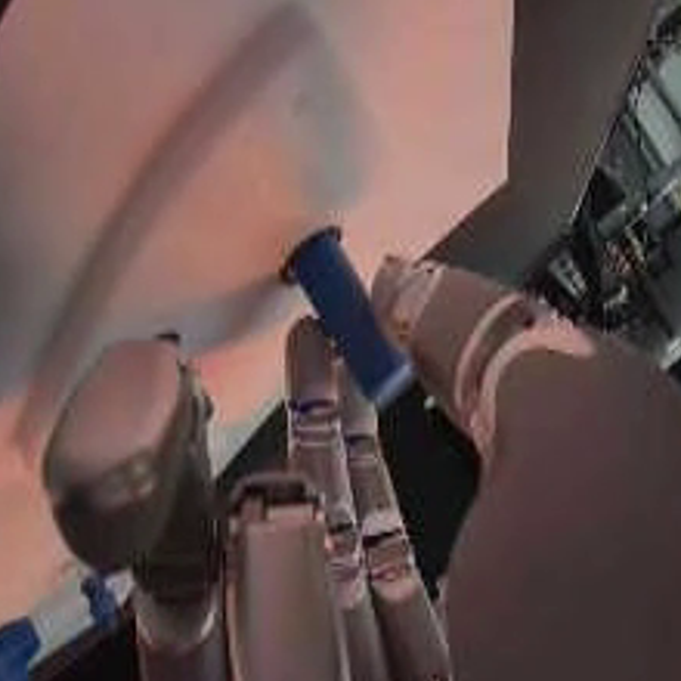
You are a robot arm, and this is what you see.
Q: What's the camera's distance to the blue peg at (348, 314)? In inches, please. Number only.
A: 5.3
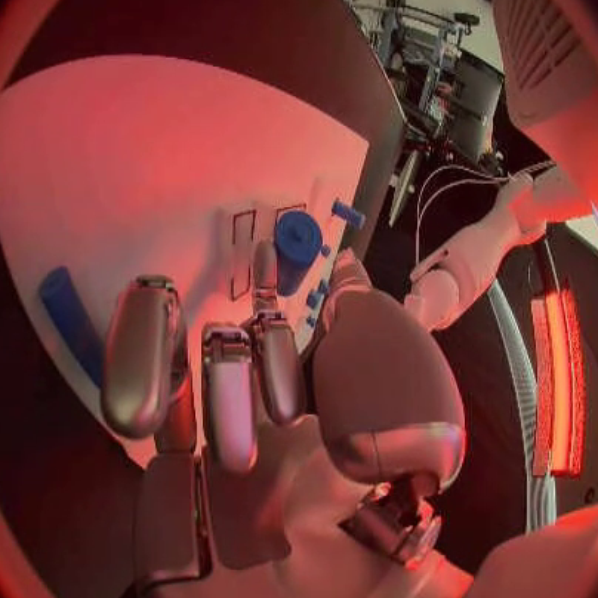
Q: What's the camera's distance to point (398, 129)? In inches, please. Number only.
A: 16.7
